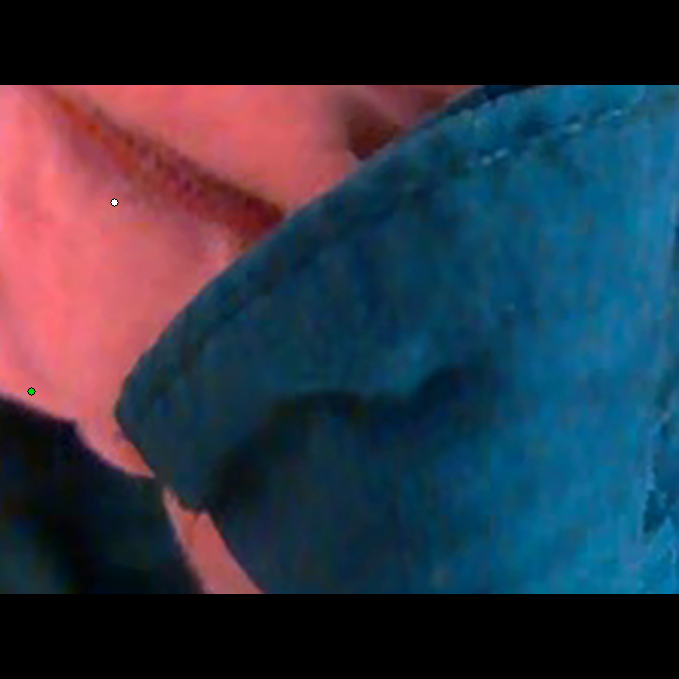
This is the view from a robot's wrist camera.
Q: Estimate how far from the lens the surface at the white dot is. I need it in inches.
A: Somewhere near 4.9 inches.
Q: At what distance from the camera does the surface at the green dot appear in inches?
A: Around 5.3 inches.
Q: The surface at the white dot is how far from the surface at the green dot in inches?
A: 1.1 inches or so.
